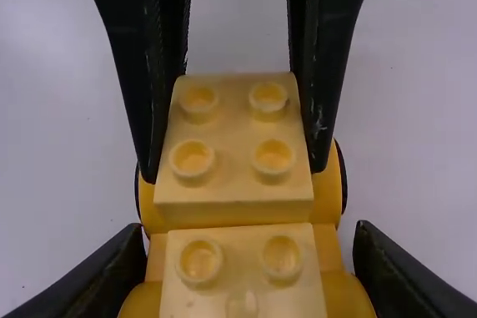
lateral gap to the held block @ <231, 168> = 0.4 cm left
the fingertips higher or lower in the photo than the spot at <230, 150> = lower
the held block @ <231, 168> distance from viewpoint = 7.1 cm
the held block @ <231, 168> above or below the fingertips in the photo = above
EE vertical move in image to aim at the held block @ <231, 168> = up
